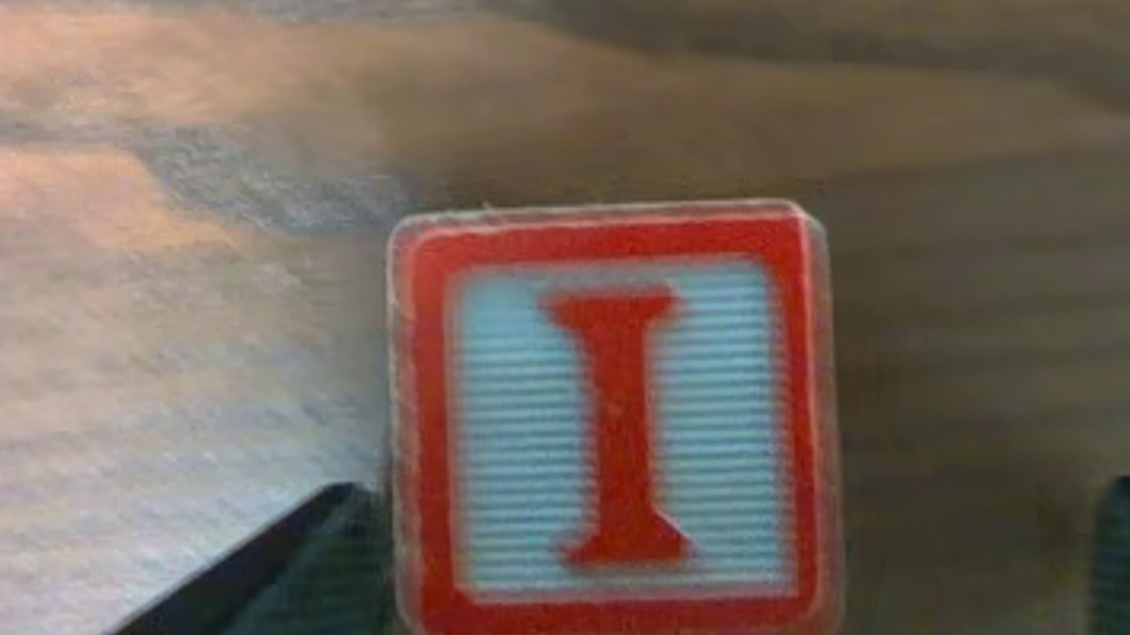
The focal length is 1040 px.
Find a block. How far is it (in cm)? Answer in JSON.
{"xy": [614, 470], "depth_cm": 7.2}
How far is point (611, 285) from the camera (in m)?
0.073
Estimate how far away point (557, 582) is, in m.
0.071
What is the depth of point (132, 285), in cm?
10.4
